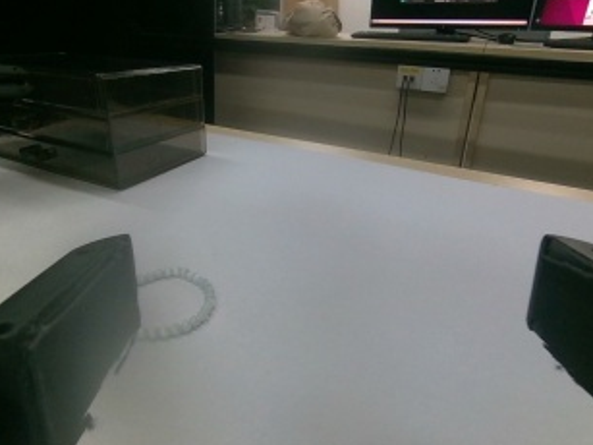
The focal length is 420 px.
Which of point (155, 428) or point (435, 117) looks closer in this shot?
point (155, 428)

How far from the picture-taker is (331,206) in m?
0.38

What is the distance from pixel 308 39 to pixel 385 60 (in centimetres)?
28.6

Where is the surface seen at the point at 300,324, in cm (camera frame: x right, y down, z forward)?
(0.2, 5.6, 23.4)

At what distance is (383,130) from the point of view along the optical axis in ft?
5.04

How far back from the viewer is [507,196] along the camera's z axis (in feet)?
1.34

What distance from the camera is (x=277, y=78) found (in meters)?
1.65

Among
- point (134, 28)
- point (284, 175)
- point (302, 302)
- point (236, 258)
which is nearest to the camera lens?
point (302, 302)

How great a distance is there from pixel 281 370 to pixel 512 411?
106 millimetres

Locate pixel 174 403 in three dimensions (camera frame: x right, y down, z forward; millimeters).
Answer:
(-54, 80, 184)

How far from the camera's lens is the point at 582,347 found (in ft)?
0.25

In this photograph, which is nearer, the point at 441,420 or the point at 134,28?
the point at 441,420

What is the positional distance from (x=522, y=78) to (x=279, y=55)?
0.85m

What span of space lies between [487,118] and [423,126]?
20.6cm

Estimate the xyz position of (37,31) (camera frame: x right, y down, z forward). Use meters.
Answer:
(-0.625, -0.460, 1.004)

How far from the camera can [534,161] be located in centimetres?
138.4

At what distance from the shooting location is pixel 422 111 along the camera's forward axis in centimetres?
146.0

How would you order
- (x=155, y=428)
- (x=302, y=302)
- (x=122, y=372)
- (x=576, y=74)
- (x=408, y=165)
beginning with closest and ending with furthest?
(x=155, y=428) < (x=122, y=372) < (x=302, y=302) < (x=408, y=165) < (x=576, y=74)

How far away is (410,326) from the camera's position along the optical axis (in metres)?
0.24

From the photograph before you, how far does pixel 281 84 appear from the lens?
164.7 cm

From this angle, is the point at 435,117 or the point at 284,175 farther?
the point at 435,117

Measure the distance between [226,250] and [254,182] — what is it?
13.3cm

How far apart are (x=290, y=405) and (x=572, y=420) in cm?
12.4
